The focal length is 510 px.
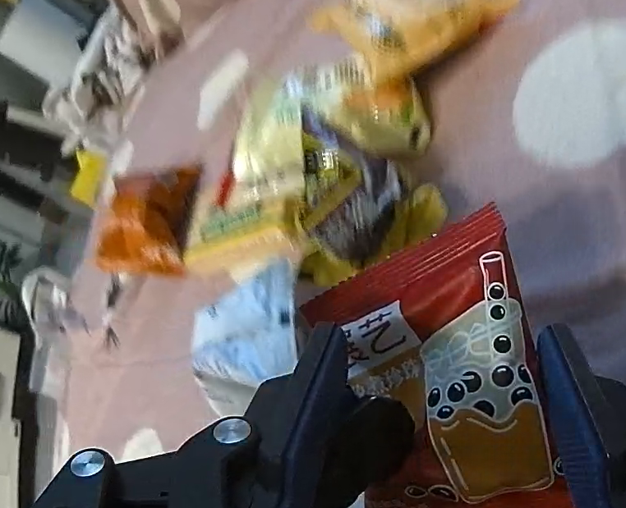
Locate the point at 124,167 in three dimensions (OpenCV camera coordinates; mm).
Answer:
(-220, -91, 548)

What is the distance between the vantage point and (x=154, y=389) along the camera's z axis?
339 mm

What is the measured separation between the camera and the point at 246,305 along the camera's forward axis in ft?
0.770

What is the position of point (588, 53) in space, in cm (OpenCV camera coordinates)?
(11.2, -8.4, 17.6)

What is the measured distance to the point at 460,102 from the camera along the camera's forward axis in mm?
222

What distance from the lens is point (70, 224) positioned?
223.8cm

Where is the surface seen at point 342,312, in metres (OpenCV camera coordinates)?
(0.008, 0.015, 0.133)

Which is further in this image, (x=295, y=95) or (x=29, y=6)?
(x=29, y=6)

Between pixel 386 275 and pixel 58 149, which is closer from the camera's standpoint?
pixel 386 275

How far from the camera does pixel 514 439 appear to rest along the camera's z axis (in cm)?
10.1

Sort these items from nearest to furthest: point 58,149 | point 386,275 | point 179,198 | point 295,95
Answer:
1. point 386,275
2. point 295,95
3. point 179,198
4. point 58,149

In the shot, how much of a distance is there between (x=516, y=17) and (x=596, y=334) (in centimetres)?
16.0

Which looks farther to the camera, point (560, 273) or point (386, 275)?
point (560, 273)

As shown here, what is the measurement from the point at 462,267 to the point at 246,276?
0.203 metres

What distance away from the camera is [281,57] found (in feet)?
1.198

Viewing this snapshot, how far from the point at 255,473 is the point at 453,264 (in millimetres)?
66

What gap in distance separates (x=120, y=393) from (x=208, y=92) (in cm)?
27.1

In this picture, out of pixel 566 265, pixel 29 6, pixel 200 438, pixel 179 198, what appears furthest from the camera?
pixel 29 6

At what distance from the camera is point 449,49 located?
0.240m

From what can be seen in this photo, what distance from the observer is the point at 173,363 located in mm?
330

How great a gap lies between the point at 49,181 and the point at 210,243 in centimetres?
126.1

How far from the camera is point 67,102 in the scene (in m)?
0.676
